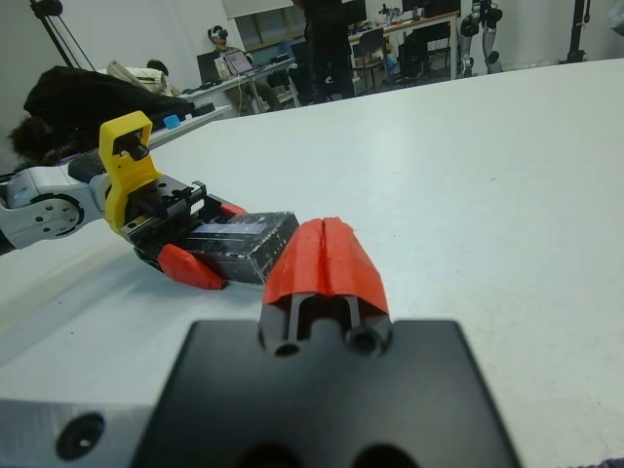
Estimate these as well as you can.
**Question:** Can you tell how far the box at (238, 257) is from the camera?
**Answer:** 199 millimetres

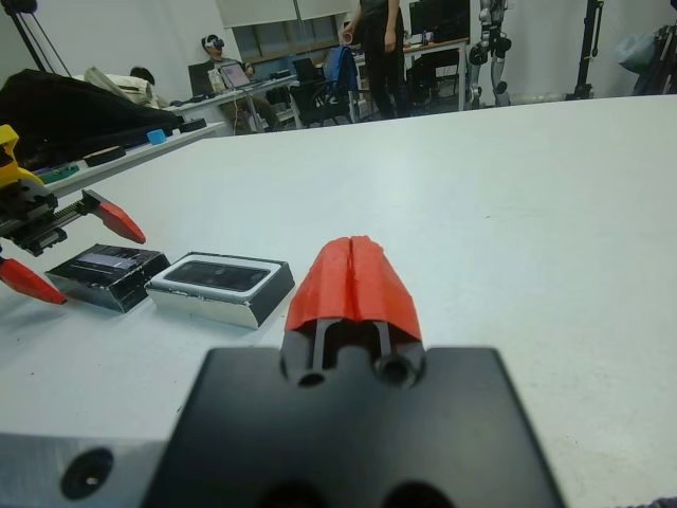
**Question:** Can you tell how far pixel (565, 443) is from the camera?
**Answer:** 118 millimetres

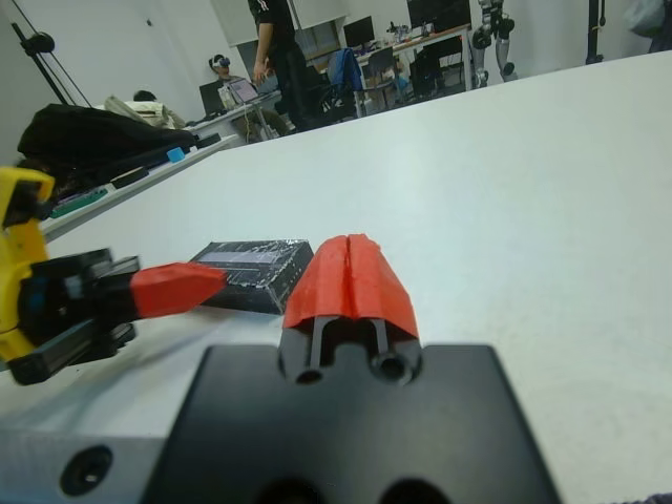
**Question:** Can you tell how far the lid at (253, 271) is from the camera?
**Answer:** 221 millimetres

